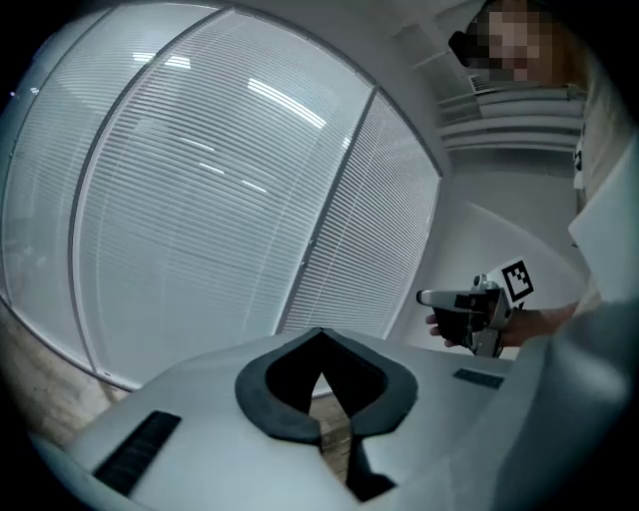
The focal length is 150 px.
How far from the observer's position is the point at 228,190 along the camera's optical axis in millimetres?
512

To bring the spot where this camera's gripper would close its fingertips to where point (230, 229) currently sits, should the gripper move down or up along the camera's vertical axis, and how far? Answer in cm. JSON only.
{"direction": "up", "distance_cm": 16.0}

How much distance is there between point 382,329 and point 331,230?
1.065 metres

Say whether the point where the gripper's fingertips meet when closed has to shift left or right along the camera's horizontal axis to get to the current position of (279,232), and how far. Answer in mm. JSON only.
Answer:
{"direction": "left", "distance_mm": 187}

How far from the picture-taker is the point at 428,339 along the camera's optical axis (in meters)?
1.162

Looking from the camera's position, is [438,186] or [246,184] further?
[438,186]

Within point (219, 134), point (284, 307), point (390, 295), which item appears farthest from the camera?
point (390, 295)

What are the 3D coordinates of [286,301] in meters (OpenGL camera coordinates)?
(-0.167, -0.234, -0.729)

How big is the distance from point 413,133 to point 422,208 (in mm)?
641

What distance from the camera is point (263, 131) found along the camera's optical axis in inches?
19.90

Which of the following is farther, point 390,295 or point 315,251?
point 390,295

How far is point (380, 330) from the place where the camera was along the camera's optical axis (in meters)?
1.218

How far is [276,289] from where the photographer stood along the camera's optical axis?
699mm

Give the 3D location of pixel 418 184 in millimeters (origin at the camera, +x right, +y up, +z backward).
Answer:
(818, 589, -1042)

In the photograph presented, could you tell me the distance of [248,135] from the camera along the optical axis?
48.4cm

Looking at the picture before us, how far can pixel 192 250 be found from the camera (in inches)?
19.46

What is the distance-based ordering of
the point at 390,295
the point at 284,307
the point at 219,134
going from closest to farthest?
the point at 219,134 → the point at 284,307 → the point at 390,295

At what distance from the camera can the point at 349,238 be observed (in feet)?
2.726

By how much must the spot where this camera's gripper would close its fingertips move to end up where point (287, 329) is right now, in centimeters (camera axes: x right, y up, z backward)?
(-18.7, -35.9, -66.4)

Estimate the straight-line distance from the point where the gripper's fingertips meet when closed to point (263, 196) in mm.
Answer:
611

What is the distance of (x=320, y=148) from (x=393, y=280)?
1.048m

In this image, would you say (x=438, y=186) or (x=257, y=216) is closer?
(x=257, y=216)

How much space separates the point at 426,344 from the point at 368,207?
141.8 centimetres

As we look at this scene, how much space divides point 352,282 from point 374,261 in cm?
21.1

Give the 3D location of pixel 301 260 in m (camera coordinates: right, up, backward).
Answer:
(-0.089, -0.027, -0.720)

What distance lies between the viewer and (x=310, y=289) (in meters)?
0.786

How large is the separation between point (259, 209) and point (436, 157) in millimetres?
1633
